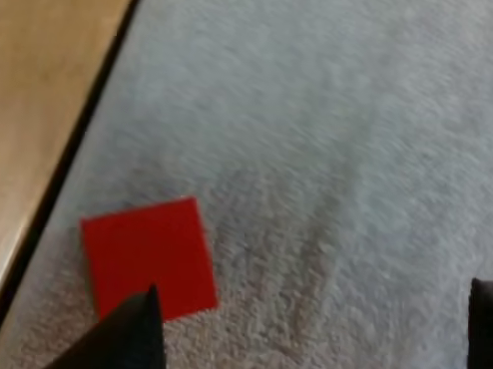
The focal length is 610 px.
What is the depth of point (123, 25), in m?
0.252
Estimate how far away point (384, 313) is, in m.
0.263
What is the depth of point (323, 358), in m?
0.252
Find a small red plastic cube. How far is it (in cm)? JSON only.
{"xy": [140, 247], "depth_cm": 16.2}
